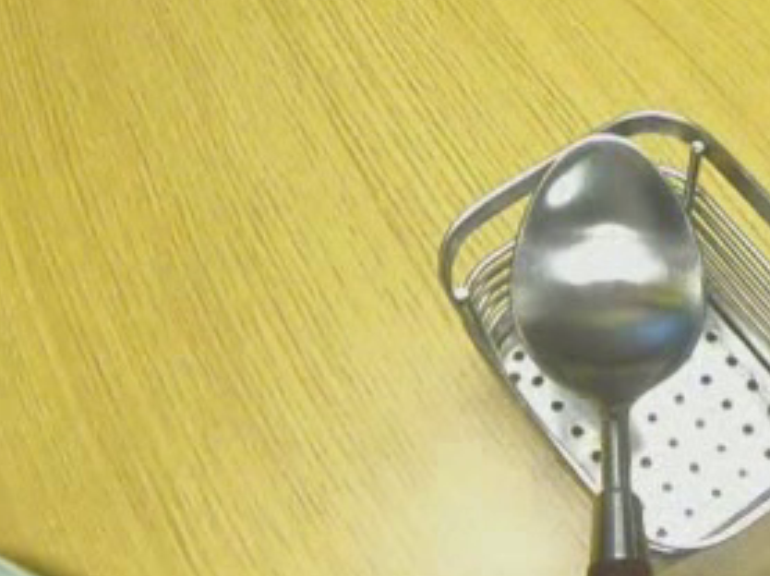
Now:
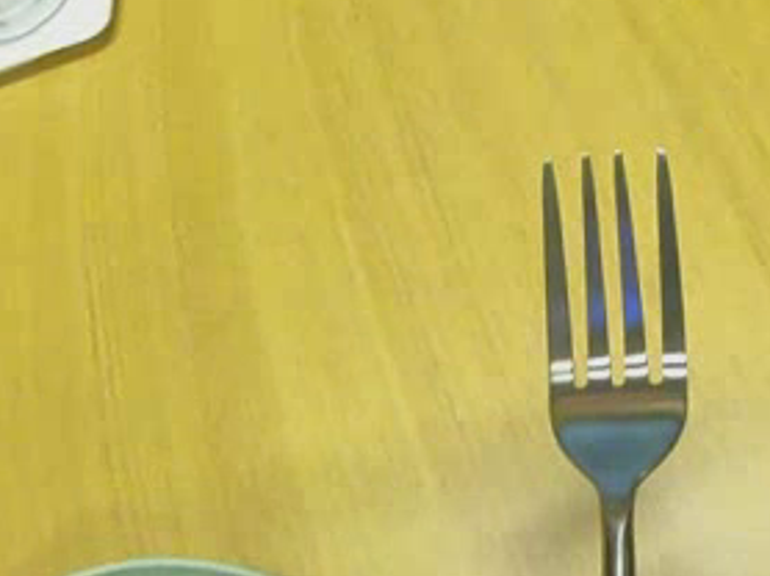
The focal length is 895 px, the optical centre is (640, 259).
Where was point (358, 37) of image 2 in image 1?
[12, 46]
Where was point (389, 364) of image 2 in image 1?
[47, 336]
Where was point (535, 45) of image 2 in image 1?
[160, 13]
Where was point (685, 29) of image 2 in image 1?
out of view
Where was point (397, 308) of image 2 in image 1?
[49, 285]
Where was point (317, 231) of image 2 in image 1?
out of view
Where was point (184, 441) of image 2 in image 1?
out of view
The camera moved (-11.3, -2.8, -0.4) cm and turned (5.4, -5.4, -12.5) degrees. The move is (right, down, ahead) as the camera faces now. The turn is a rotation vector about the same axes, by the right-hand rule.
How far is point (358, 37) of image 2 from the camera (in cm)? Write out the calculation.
Same point in image 1: (12, 46)
Lens distortion: too large to triangulate
Depth ≈ 38.6 cm
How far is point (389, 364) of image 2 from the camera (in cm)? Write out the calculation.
Same point in image 1: (47, 336)
Lens distortion: too large to triangulate
Depth ≈ 30.3 cm
